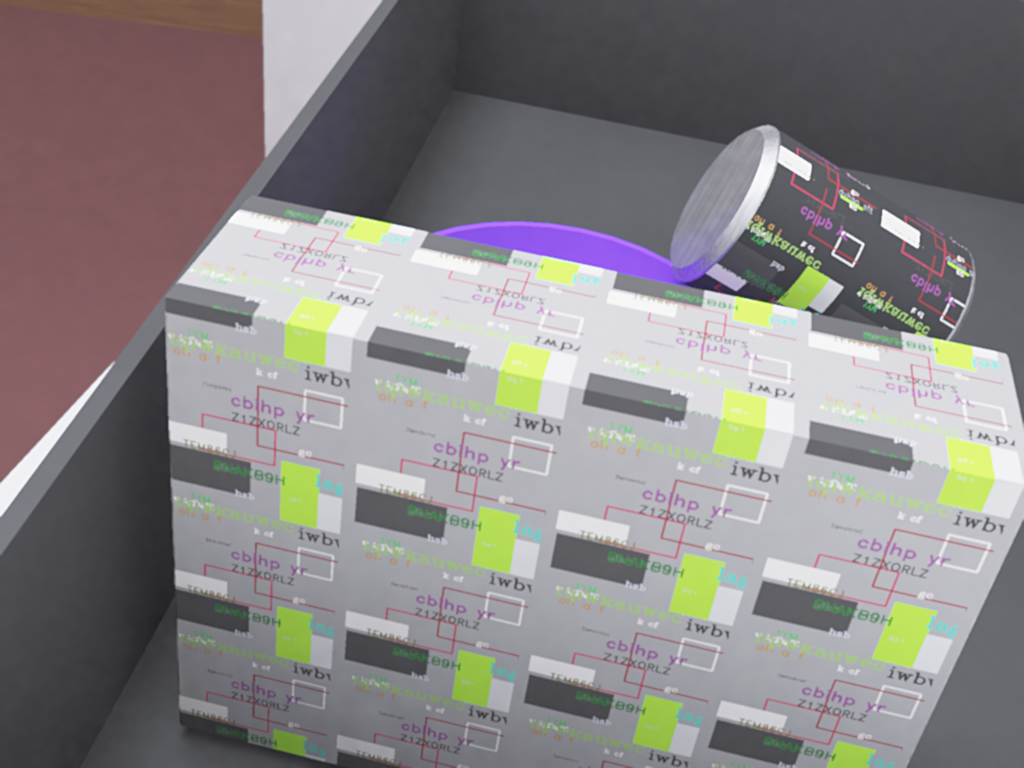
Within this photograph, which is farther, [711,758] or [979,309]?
[979,309]

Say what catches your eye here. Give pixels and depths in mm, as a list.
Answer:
- can [818, 242]: 512 mm

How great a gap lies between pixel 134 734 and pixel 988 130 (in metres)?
0.566

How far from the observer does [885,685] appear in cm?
35.0

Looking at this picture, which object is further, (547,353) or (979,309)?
(979,309)

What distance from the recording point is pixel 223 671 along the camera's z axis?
0.401 m

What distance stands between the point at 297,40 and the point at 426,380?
4.870 feet

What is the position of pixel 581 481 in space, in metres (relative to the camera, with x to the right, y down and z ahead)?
(0.018, 0.025, 0.332)

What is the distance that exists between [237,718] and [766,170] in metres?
0.285

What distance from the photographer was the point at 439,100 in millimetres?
750

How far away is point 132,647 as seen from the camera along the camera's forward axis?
1.422 ft

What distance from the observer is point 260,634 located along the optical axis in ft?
1.273

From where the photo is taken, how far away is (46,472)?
0.346 metres

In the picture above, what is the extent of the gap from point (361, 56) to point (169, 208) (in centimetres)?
184.5

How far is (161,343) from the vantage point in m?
0.399

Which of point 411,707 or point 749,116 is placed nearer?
point 411,707

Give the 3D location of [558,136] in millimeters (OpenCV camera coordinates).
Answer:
(27, -146, 758)

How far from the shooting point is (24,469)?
1.680ft
